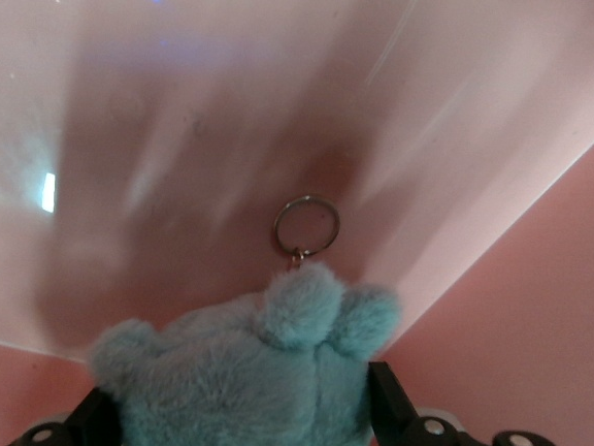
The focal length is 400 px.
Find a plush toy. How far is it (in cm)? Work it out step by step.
Location: (251, 383)
Edge pixels: (91, 367), (365, 367)
Apparent span = 365 - 91 = 274 px
Physical span ≈ 9.1 cm
Depth = focal length · physical span / apparent span = 400 · 9.1 / 274 = 13.3 cm
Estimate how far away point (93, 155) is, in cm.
11.8
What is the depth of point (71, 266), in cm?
13.7
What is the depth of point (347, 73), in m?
0.118
